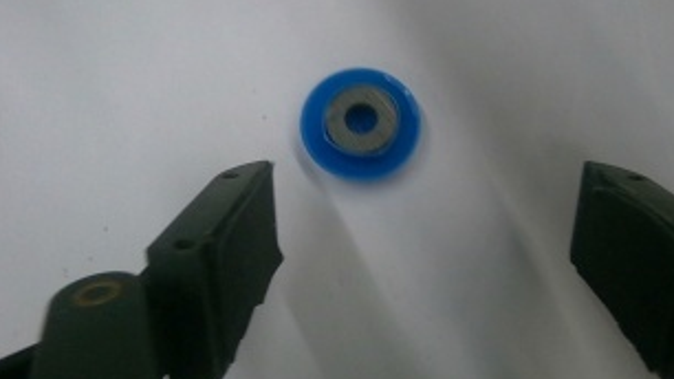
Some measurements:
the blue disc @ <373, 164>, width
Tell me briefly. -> 29 millimeters, roughly.
